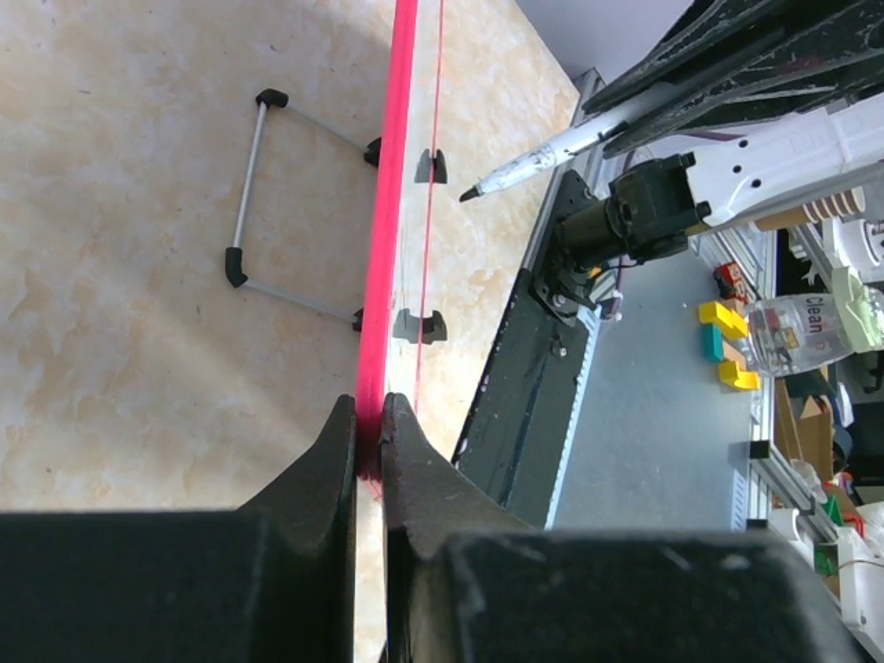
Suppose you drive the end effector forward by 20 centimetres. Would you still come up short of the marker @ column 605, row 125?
no
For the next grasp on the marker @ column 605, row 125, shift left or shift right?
right
